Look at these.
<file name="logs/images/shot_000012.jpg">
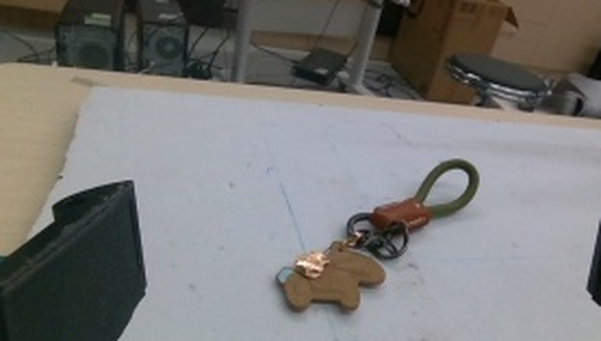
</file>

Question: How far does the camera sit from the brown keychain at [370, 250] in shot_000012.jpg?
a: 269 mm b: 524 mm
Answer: a

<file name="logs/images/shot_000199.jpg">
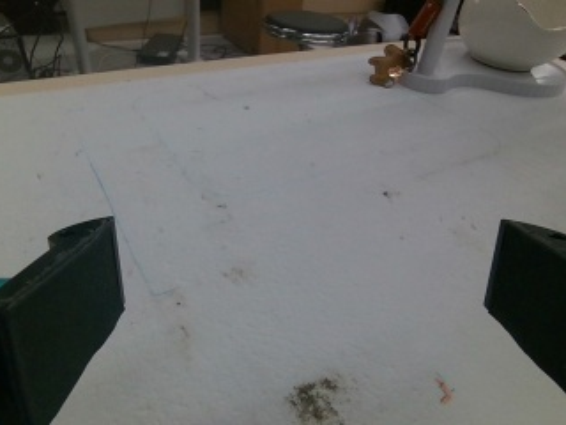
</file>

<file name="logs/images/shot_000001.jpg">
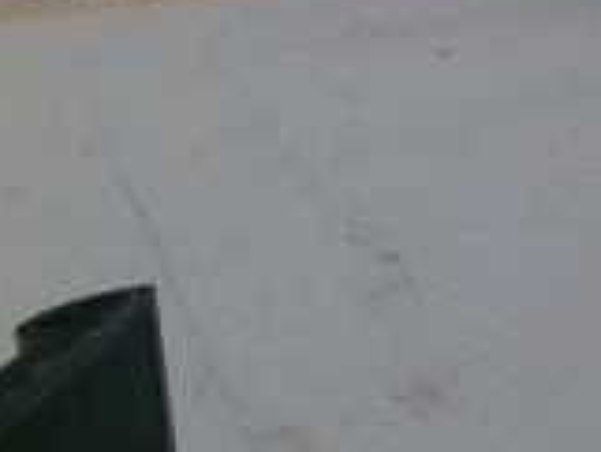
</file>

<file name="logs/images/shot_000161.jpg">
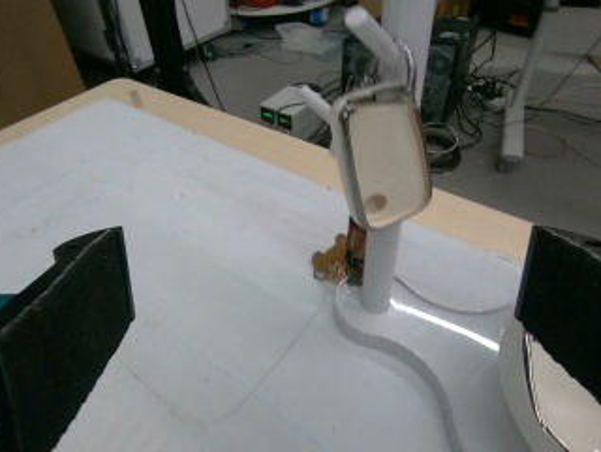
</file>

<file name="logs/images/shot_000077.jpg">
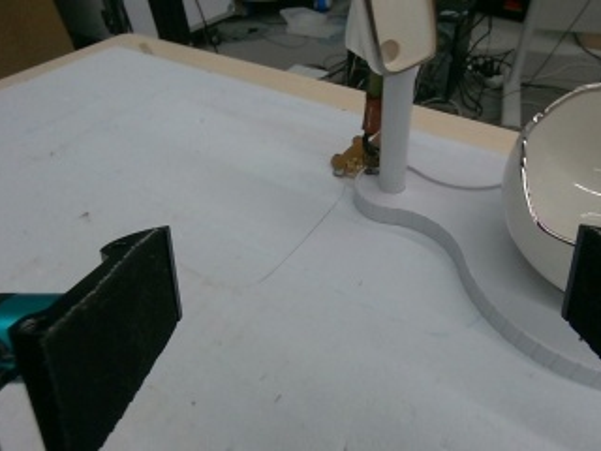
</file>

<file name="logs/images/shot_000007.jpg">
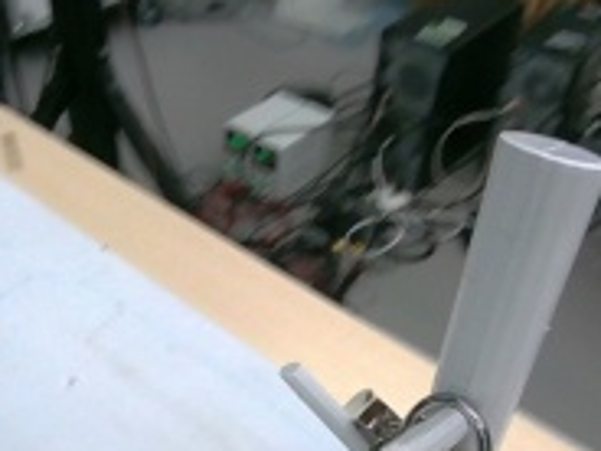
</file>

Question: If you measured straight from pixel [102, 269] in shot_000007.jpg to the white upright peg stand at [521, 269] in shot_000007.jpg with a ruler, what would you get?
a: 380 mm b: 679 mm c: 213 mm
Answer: a

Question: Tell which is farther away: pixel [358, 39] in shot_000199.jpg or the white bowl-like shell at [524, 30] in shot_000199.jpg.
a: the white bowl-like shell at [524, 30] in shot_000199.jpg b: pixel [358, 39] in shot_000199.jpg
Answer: b

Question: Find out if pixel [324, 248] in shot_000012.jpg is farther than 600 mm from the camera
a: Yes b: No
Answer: b

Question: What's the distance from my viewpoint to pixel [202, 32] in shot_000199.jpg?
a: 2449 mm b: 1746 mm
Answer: a

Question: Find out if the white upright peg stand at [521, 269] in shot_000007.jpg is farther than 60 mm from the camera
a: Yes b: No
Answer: a

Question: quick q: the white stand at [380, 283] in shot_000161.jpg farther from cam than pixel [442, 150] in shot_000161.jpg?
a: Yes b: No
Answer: b

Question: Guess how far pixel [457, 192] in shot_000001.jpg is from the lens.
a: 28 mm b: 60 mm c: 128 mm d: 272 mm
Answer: d

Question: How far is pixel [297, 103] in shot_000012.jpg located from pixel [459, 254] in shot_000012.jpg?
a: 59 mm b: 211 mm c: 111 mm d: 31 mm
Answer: b

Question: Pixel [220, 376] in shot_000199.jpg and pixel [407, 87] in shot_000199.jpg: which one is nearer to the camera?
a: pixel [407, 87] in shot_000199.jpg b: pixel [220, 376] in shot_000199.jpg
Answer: b

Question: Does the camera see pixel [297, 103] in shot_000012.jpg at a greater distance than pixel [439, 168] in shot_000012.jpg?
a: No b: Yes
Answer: b

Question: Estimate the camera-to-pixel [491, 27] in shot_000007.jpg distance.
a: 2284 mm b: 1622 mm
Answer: b

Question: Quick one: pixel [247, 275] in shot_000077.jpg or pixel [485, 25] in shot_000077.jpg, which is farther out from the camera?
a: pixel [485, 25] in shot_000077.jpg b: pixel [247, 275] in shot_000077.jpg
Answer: a

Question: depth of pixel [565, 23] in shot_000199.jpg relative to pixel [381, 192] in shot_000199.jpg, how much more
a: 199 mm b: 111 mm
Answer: a

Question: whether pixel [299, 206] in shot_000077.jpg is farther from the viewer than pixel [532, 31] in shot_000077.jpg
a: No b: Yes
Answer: a

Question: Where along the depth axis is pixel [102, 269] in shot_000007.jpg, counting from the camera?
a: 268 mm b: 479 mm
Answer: b

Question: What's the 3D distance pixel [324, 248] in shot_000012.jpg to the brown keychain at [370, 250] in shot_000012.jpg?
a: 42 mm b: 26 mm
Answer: b

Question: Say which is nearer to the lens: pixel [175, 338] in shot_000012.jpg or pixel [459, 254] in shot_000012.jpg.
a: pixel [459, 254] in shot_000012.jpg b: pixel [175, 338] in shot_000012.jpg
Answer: b

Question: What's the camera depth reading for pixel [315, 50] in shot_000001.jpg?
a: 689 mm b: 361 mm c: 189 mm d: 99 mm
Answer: b

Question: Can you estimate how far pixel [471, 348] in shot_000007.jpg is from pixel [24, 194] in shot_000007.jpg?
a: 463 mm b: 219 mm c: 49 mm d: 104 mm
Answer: a

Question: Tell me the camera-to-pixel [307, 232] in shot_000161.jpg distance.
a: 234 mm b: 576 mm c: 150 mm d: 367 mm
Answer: d

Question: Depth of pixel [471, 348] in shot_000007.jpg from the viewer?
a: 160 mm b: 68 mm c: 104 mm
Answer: a

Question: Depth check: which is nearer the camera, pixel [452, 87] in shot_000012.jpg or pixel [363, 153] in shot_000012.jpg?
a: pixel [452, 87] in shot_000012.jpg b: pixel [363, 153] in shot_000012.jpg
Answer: b

